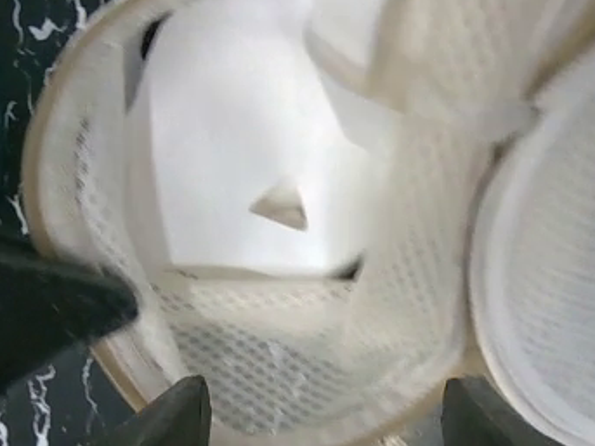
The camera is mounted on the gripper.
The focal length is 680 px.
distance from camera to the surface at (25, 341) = 18.5 cm
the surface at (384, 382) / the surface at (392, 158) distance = 7.7 cm
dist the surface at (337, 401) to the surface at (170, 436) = 12.3 cm
